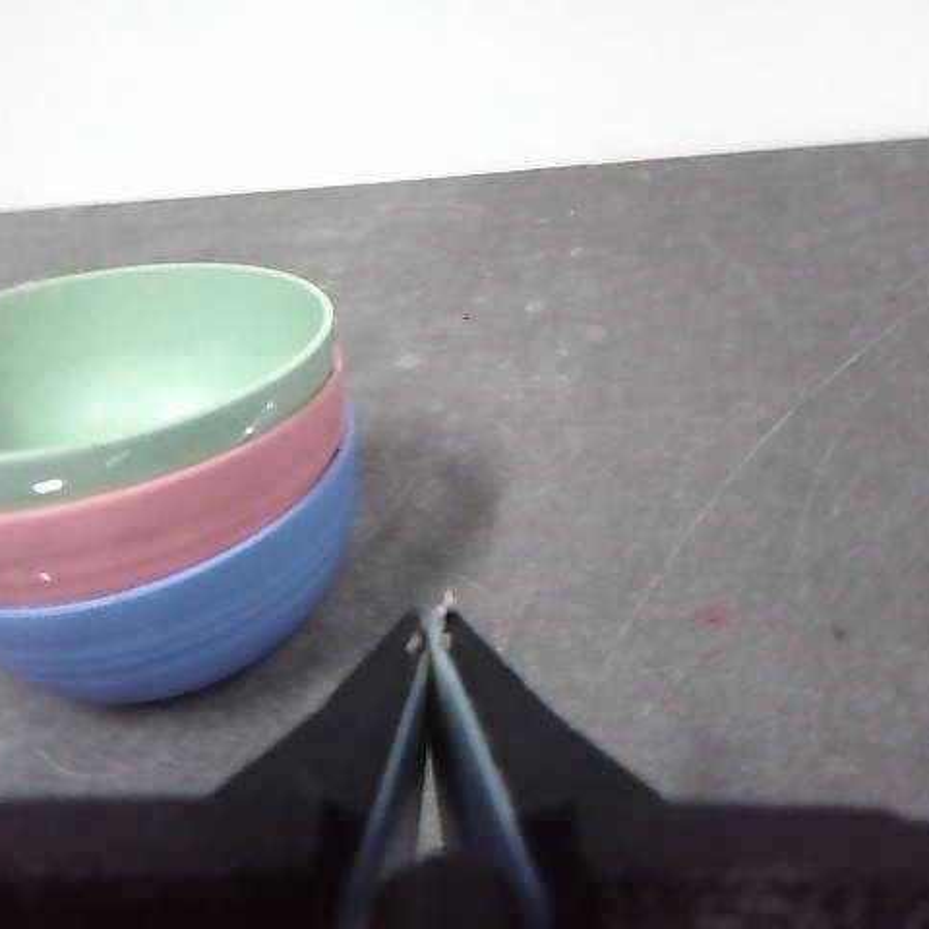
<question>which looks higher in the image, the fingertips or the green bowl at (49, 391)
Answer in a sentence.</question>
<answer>In the image, the green bowl at (49, 391) appears higher than the fingertips.</answer>
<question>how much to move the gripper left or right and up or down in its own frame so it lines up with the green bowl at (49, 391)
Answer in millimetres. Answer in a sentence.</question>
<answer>To line the gripper up with the green bowl at (49, 391) in its own frame, it should move 145 millimetres left and 23 millimetres down.</answer>
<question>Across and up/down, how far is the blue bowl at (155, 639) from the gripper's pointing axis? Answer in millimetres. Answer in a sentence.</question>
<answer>Aligning the claw with the blue bowl at (155, 639) in gripper coordinates takes 82 millimetres left and 69 millimetres down.</answer>
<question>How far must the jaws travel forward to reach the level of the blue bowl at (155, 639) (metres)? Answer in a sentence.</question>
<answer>Along the gripper's pointing direction, the blue bowl at (155, 639) lies ahead of the fingertips by 0.116 metres.</answer>
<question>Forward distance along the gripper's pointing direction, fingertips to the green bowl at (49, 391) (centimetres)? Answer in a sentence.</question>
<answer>The gripper's remaining advance to be level with the green bowl at (49, 391) is 21.4 centimetres.</answer>
